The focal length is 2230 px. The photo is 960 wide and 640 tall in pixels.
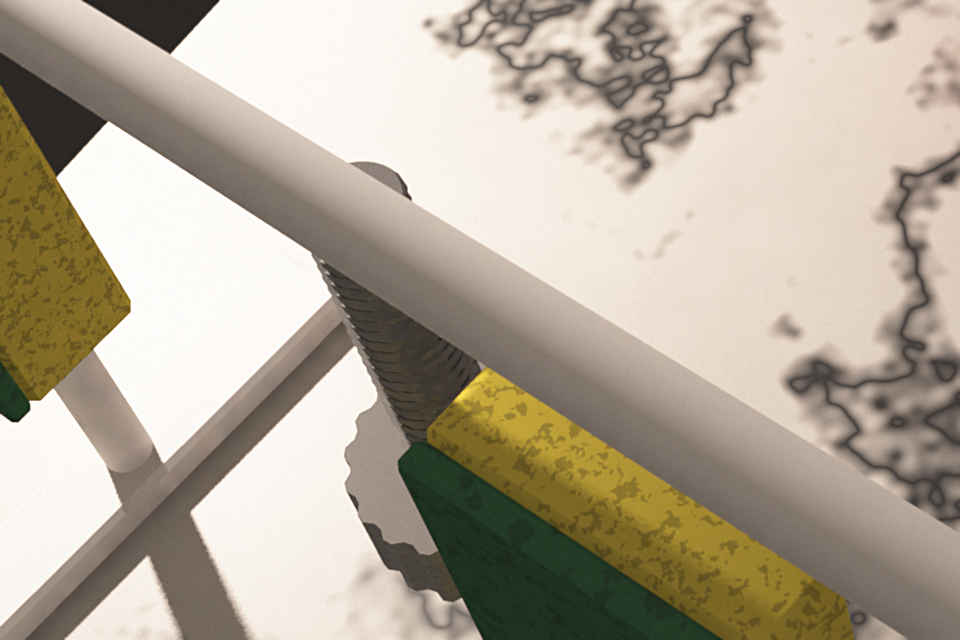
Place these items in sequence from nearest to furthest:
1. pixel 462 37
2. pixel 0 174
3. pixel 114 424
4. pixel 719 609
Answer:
pixel 719 609 → pixel 0 174 → pixel 114 424 → pixel 462 37

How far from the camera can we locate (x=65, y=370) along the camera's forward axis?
1.681ft

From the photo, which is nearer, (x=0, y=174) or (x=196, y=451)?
(x=0, y=174)

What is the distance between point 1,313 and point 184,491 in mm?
182

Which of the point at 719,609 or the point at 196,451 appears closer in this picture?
the point at 719,609

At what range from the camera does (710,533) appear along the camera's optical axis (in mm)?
330

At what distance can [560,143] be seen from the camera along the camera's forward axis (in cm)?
70.7

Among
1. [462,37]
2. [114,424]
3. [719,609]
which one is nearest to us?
[719,609]

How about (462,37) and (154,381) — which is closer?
(154,381)

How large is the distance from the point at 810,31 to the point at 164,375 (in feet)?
0.759

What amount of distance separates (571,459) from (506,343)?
0.080 ft

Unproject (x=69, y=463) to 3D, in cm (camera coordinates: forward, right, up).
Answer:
(66.3, -12.2, -4.3)

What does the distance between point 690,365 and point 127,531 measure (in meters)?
0.172

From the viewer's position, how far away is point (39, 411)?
2.273 ft

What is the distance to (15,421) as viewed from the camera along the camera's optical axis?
0.508 metres

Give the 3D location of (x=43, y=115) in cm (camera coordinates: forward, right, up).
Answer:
(171.6, -33.6, 15.8)

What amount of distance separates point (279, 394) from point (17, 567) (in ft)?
0.305

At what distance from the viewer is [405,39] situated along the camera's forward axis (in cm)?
75.0

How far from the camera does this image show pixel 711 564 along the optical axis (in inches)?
12.86

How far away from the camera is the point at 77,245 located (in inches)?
19.56

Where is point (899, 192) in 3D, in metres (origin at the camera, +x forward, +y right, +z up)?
(0.665, 0.125, 0.038)

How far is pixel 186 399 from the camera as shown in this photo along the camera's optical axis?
2.187ft

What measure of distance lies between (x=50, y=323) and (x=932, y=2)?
1.086 ft
